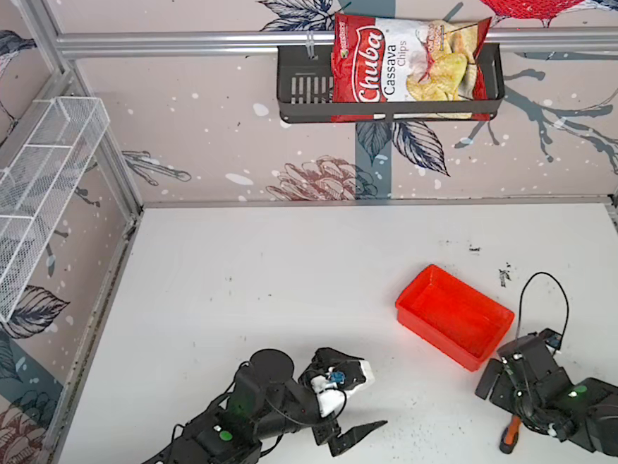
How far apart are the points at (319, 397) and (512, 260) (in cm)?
61.1
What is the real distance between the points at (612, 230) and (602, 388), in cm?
64.6
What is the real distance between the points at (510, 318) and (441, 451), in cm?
27.5
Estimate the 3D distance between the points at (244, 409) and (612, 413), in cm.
43.2
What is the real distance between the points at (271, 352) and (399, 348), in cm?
39.4
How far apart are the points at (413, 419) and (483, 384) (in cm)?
15.1
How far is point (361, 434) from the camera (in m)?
0.691
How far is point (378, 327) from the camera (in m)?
1.016
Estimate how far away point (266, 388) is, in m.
0.611
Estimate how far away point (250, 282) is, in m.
1.092
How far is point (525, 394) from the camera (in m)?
0.743
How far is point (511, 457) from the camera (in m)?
0.848
